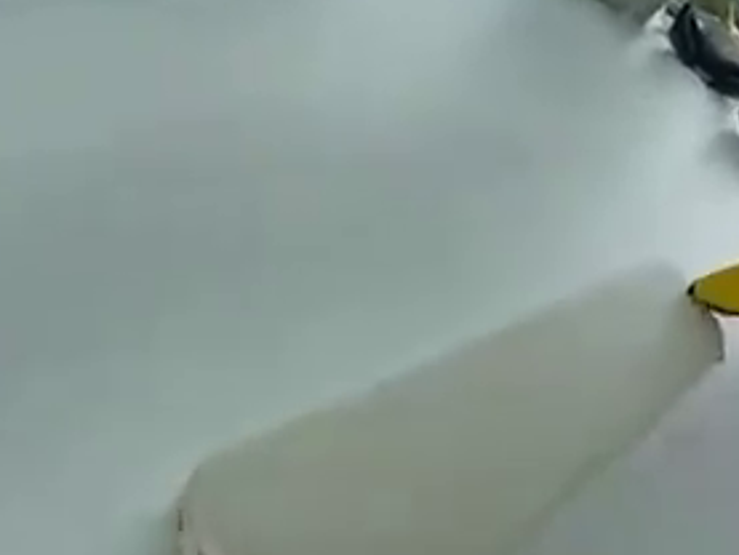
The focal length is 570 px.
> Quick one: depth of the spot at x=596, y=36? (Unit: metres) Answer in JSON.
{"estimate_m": 0.575}
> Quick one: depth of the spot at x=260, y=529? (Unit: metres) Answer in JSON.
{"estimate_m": 0.109}
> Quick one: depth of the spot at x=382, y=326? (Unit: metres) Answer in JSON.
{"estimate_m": 0.195}
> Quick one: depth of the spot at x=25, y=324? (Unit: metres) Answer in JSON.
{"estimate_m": 0.149}
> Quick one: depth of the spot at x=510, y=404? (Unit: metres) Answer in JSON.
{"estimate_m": 0.151}
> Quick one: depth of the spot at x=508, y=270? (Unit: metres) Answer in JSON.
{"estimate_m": 0.239}
